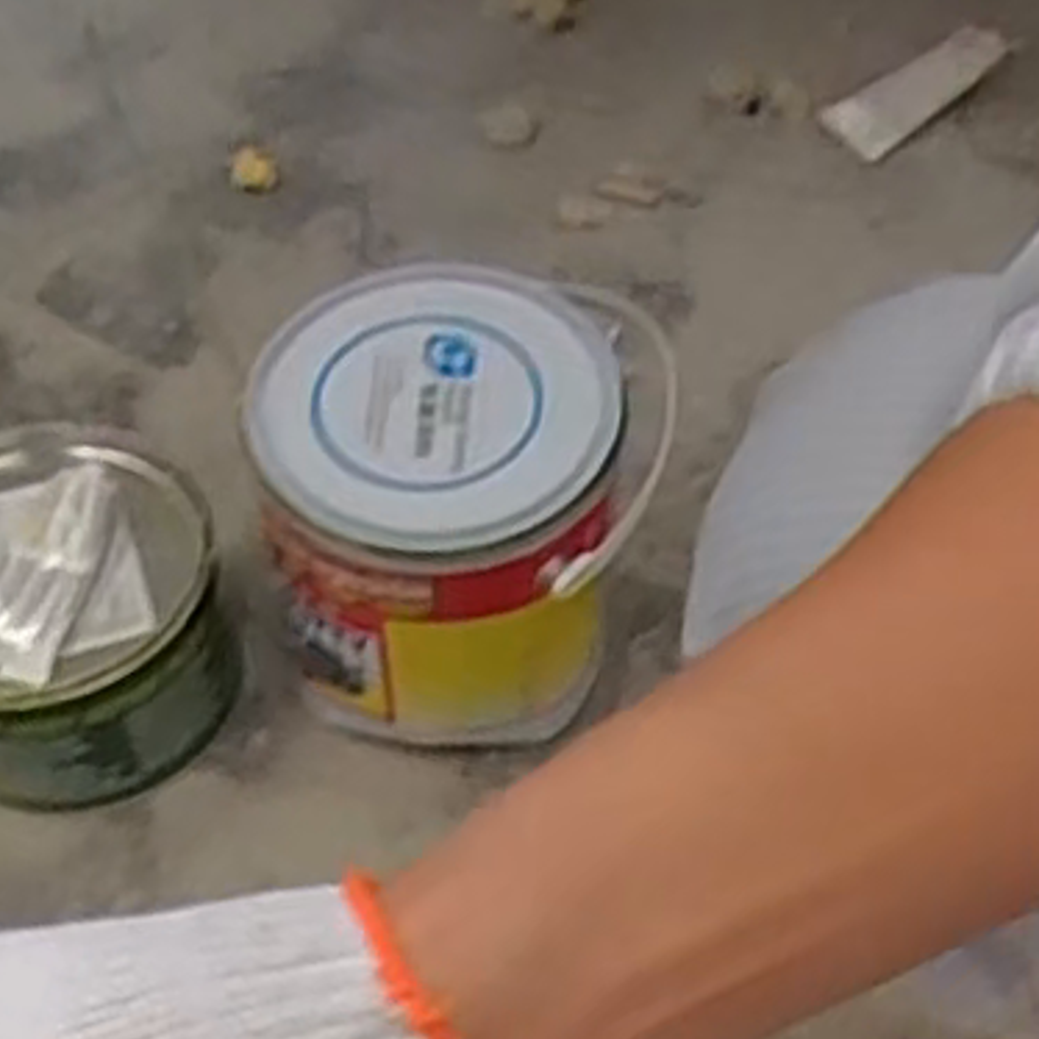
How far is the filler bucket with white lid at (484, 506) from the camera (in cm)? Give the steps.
Opposite edges: (456, 266), (456, 749)
True span: about 21.9 cm
Apparent span = 749 - 266 = 483 px
Focal length: about 1590 px
Distance = focal length * true span / apparent span = 1590 * 21.9 / 483 = 72.1 cm
